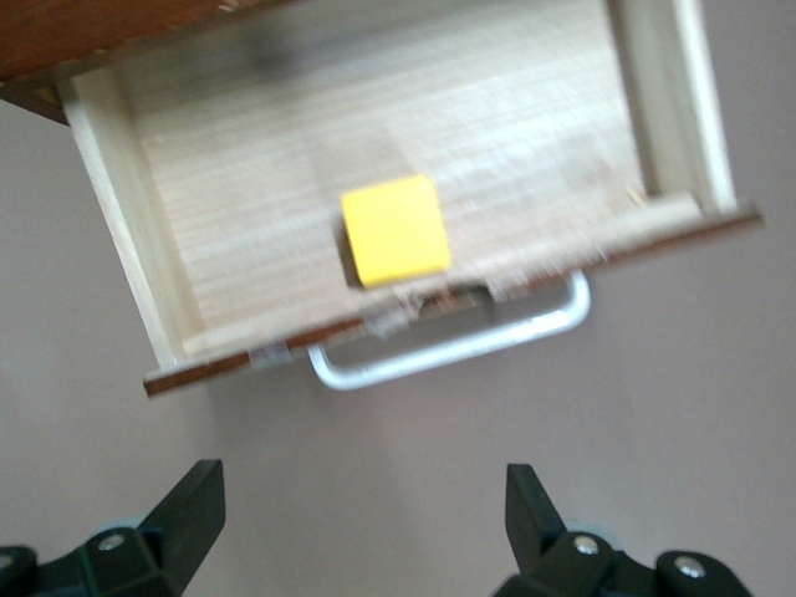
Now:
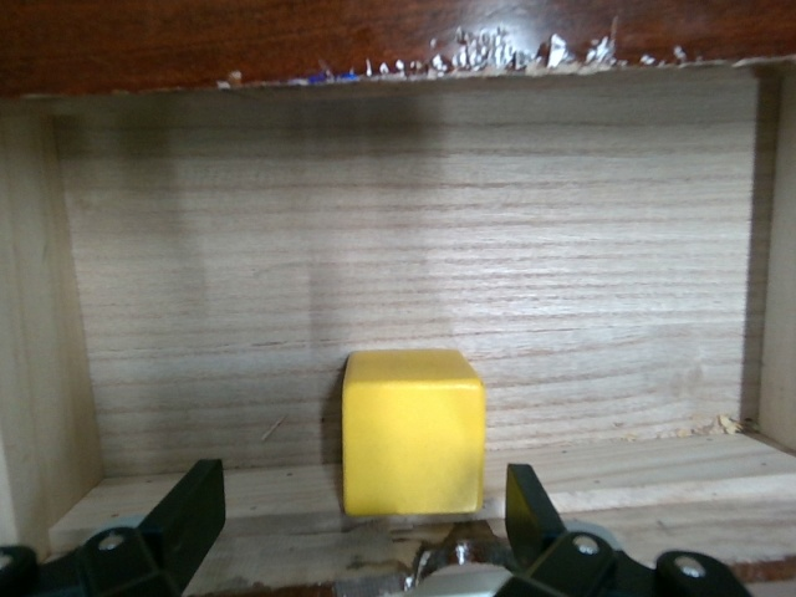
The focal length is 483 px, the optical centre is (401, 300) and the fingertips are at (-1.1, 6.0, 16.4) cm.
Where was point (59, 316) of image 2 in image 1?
[156, 216]
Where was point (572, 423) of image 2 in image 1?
[520, 223]
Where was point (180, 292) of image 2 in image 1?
[228, 189]
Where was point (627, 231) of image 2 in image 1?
[524, 75]
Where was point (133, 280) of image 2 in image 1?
[196, 188]
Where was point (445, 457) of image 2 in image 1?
[416, 231]
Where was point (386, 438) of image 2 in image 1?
[375, 227]
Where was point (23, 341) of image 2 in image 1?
[142, 226]
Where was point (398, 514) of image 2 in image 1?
[397, 280]
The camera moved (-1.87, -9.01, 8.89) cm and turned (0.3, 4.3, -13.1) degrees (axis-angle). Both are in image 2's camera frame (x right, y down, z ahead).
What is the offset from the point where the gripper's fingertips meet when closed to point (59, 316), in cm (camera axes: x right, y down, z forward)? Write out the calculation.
Same point in image 1: (156, 216)
Lens distortion: small
Without the rotation = (156, 216) rotated by (-0.3, -4.3, 13.1) degrees = (136, 156)
Parallax in y = 156 - 316 = -160 px
Pixels from centre = 156 - 300 = -144 px
Depth = (focal length * move down - pixels from centre * move ahead) / parallax = (483 * (-9.01) - (-144) * 8.89) / (-160) = (-4351.83 - (-1280.16)) / (-160) = -3071.67 / (-160) = 19.2 cm
Right of the camera ~ -13.8 cm
Down from the camera ~ 0.6 cm
Offset = (right, down, depth) - fingertips = (-13.8, 0.6, 19.2) - (-1.1, 6.0, 16.4) = (-12.7, -5.4, 2.8) cm
Between the fingers? no
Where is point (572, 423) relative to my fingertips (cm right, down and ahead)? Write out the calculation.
Same point in image 1: (520, 223)
Lens distortion: small
Without the rotation = (520, 223) rotated by (-0.3, -4.3, 13.1) degrees = (496, 251)
Parallax in y = 251 - 423 = -172 px
Pixels from centre = 251 - 300 = -49 px
Depth = (focal length * move down - pixels from centre * move ahead) / parallax = (483 * (-9.01) - (-49) * 8.89) / (-172) = (-4351.83 - (-435.61)) / (-172) = -3916.22 / (-172) = 22.8 cm
Right of the camera = (x - centre x) * depth / focal length = (572 - 401) * 22.8 / 483 = 8.1 cm
Down from the camera = (y - centre y) * depth / focal length = (423 - 300) * 22.8 / 483 = 5.8 cm
Offset = (right, down, depth) - fingertips = (8.1, 5.8, 22.8) - (-1.1, 6.0, 16.4) = (9.2, -0.2, 6.4) cm
Between the fingers? no
